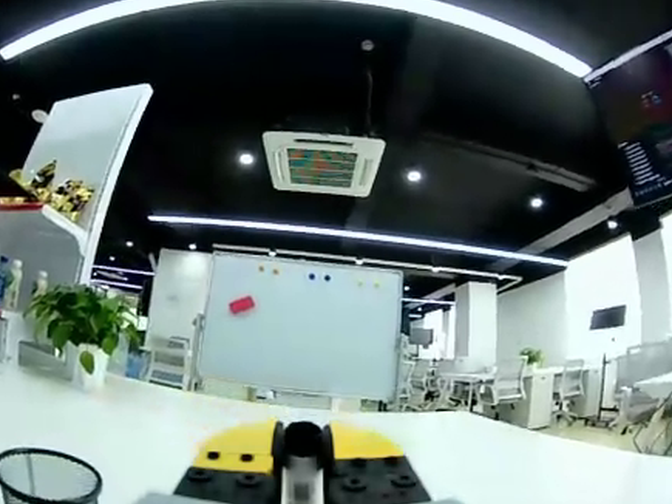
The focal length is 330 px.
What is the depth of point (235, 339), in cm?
138.4
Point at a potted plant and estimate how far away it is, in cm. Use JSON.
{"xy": [84, 319], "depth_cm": 74.8}
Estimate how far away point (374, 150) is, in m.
2.399
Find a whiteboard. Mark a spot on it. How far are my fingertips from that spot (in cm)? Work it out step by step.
Where the fingertips would meet: pixel (334, 399), depth: about 12.8 cm
Whiteboard: pixel (317, 334), depth: about 139.8 cm
Ahead = object depth - fingertip depth = 139.8 - 12.8 = 127.0 cm
Right of the fingertips: about 3.3 cm
Down from the fingertips: about 24.2 cm
Straight-line distance = sqrt(ahead^2 + right^2 + down^2) = sqrt(127.0^2 + 3.3^2 + 24.2^2) = 129.3 cm
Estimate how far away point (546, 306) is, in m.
4.985
